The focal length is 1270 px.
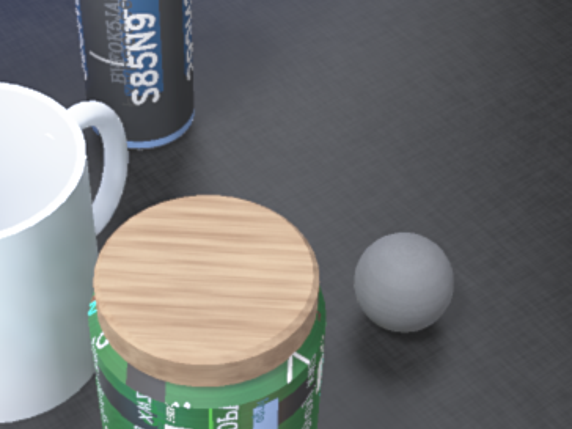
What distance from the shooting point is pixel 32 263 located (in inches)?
18.11

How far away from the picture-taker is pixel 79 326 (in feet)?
1.659

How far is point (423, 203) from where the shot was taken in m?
0.611

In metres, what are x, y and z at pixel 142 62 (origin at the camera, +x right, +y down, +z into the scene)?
(-0.066, -0.070, 0.587)

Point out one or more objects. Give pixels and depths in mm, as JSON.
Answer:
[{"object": "mug", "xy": [2, 289], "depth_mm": 461}, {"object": "ball", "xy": [404, 282], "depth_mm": 525}, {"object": "jar", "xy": [209, 379], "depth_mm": 385}]

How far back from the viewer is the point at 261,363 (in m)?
0.387

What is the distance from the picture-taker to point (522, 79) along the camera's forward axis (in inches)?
26.68

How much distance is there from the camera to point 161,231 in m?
0.414

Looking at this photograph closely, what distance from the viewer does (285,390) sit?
40.0cm

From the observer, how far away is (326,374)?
53.8 centimetres
